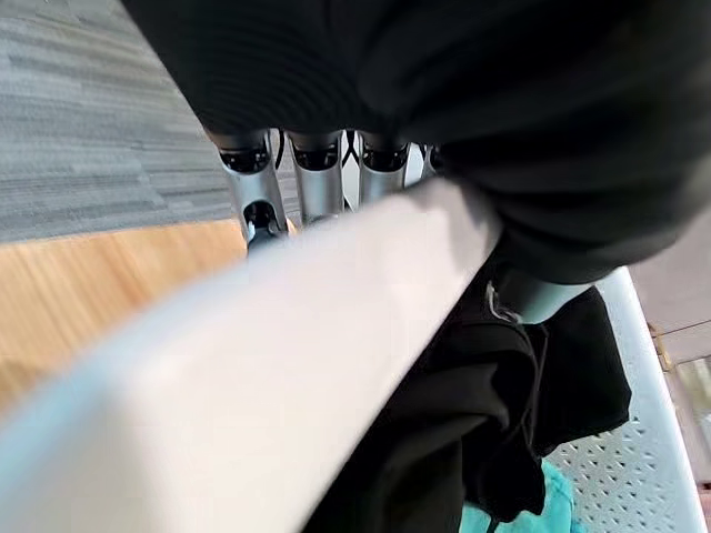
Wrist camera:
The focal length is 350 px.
In this image, which is closer: the spot at column 336, row 46 or the spot at column 602, row 445? Answer: the spot at column 336, row 46
Guess how far the spot at column 314, row 307 is from the lens. In cm, please. Answer: roughly 5.6cm
What is the Euclidean distance between the spot at column 291, row 332 and the spot at column 602, row 445 in cm? Answer: roughly 35.2cm
Kindly provide the distance between the spot at column 453, row 192 and the spot at column 390, row 328. In cm, please. Answer: roughly 3.1cm
